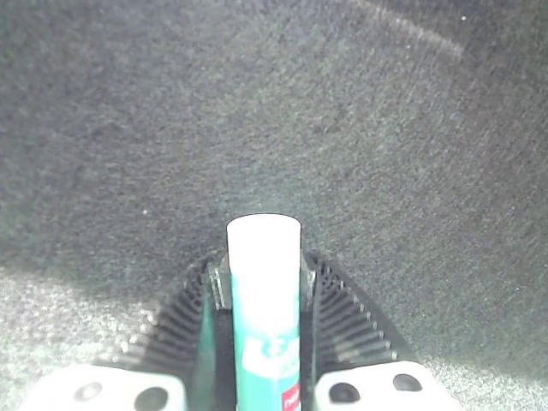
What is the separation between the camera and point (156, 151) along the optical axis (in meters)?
0.092

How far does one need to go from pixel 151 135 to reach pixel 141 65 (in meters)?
0.015

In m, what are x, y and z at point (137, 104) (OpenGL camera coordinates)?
(-0.030, 0.022, -0.089)

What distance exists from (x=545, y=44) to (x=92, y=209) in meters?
0.124

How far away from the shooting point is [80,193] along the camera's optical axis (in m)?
0.091

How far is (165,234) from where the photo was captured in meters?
0.096

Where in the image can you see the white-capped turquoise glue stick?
(263,248)

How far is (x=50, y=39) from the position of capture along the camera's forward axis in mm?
82

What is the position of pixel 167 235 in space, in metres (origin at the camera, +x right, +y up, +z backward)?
(-0.025, -0.009, -0.096)

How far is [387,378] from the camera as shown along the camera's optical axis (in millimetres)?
76

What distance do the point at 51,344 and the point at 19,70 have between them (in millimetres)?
66

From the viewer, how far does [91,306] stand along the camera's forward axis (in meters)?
0.098

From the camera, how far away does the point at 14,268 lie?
0.302 ft

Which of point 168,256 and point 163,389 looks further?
point 168,256

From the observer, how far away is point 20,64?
0.082 m

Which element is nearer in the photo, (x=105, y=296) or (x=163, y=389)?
(x=163, y=389)
